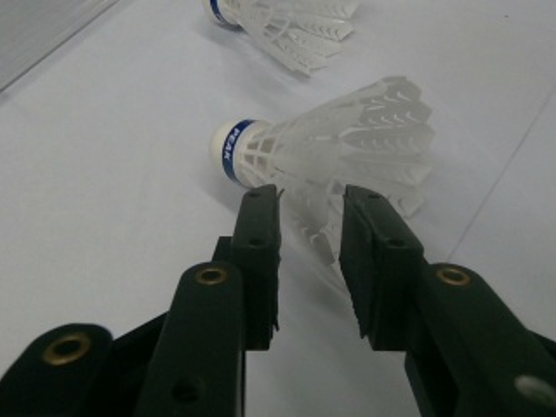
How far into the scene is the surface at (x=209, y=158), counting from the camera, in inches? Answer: The surface at (x=209, y=158) sits about 6.3 in away.
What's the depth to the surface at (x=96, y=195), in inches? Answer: I'd say 6.7 in.
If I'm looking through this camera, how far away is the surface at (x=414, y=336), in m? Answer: The surface at (x=414, y=336) sits about 0.073 m away.
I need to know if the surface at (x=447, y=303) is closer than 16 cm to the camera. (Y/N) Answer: Y
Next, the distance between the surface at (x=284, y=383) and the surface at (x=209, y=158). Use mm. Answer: About 92 mm apart.
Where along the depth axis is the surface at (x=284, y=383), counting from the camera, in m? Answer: 0.121 m from the camera.
